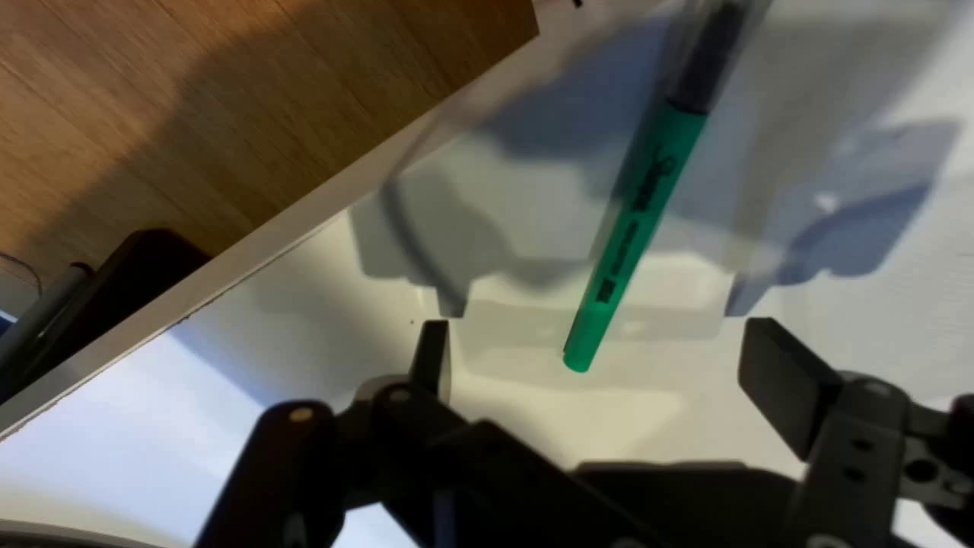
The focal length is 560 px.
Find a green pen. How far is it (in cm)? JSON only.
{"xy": [667, 135], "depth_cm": 13.0}
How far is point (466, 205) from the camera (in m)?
0.151
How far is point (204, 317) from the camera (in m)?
0.176
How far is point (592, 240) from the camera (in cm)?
15.9
